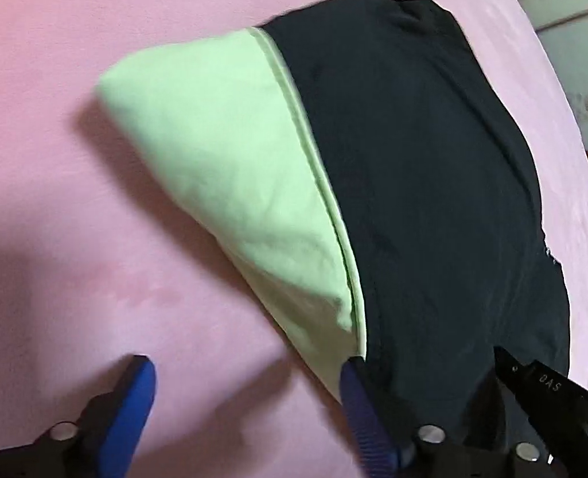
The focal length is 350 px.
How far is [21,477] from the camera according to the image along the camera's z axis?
1.68 inches

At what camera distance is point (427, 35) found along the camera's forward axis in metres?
0.222

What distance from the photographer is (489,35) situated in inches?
14.37

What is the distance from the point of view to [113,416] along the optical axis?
2.60 inches

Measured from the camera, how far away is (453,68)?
23.3 centimetres

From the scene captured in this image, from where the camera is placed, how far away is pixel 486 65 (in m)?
0.308

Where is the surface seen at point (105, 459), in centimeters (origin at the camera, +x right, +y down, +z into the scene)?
(-3.9, 4.7, 5.6)

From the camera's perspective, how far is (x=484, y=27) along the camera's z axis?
0.365 meters

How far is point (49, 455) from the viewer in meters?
0.049

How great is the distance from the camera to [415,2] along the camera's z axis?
0.758 feet
